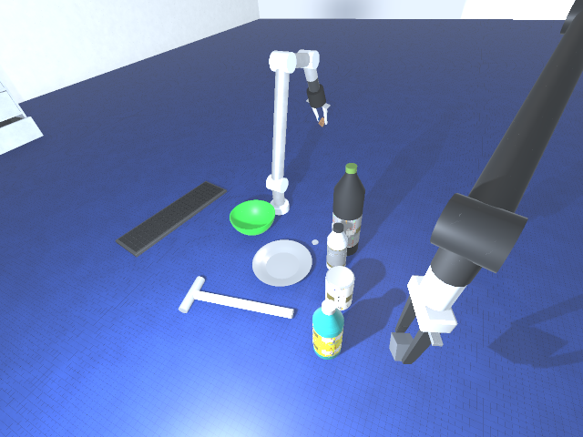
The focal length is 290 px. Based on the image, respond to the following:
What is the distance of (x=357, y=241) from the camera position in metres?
0.932

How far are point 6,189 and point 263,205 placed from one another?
4.134ft

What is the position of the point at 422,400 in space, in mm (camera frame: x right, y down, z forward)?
(283, 394, 639)

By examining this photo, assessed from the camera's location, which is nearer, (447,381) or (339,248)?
(447,381)

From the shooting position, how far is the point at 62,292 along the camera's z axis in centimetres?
91.2

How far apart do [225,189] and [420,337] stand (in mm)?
988

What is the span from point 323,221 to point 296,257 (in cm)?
19.8

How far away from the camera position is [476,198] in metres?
0.327

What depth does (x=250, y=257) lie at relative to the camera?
975 millimetres

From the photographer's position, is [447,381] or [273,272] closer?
[447,381]

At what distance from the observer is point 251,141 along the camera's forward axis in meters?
1.592

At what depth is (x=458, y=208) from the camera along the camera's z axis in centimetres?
31.2

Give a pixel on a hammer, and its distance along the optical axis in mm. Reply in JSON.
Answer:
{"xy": [230, 301], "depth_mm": 824}

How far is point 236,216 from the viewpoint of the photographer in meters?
1.077

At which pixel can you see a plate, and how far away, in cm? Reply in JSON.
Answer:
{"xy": [281, 263], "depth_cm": 94.1}

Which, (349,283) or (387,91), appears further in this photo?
(387,91)

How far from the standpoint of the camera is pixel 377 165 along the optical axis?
1.344m

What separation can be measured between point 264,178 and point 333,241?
592 millimetres

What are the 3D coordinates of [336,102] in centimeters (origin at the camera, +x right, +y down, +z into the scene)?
(29.6, -76.3, 193.5)

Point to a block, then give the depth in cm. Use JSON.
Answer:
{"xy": [399, 344], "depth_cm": 50.2}

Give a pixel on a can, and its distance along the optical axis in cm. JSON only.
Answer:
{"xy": [340, 286], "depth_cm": 73.9}
